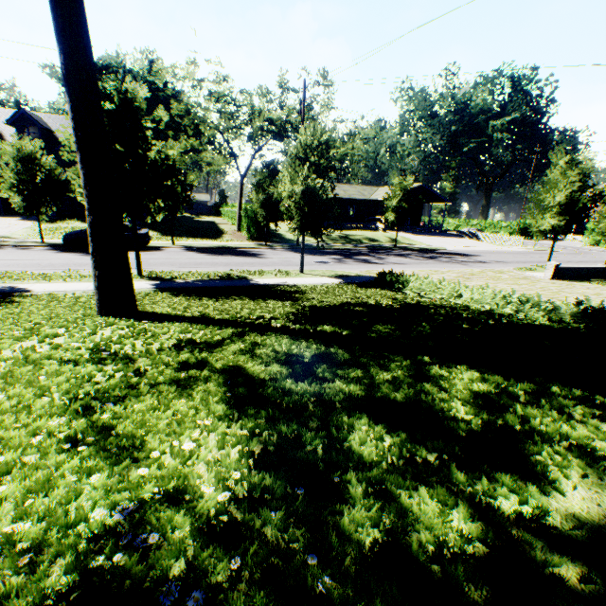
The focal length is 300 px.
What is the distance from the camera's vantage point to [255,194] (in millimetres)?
22719

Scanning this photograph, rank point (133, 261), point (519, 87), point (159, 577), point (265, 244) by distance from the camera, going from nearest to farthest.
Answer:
point (159, 577)
point (133, 261)
point (265, 244)
point (519, 87)

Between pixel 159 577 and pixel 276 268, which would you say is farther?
pixel 276 268

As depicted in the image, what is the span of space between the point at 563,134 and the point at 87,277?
308 ft

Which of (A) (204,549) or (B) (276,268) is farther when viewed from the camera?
(B) (276,268)

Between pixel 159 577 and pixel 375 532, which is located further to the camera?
pixel 375 532

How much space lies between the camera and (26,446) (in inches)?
91.7

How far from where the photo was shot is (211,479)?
2.03 meters

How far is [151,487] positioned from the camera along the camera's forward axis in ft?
6.57

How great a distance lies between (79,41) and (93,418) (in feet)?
21.9

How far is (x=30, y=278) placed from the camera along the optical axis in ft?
37.0

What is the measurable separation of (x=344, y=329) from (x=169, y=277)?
9.48 m

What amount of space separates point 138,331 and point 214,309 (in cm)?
259

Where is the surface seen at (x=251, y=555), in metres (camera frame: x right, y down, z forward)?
(-0.27, 1.34, 1.61)

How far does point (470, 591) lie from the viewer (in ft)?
4.85

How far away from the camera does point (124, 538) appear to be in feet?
5.35

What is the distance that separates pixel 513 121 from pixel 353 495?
317 ft

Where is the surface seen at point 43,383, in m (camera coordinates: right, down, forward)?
(-2.92, 0.91, 3.41)

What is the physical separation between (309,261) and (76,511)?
1744cm

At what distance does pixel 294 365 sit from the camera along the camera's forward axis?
3.91 meters

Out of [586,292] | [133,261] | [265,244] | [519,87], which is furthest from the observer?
[519,87]

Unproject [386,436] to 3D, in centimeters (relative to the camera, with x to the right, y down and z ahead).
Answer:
(72, 114, 261)

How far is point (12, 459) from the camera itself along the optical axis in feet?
7.43
